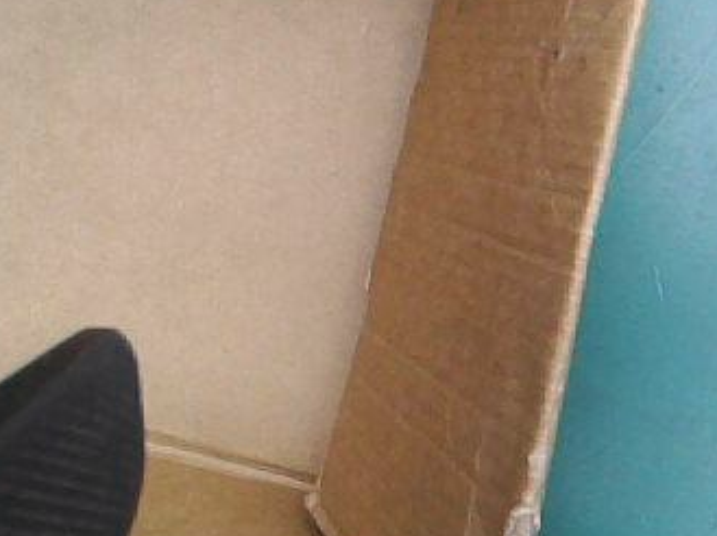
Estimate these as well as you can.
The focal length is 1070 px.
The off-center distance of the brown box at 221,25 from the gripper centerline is 8.3 cm left.
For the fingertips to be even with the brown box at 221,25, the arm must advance 20.3 cm.
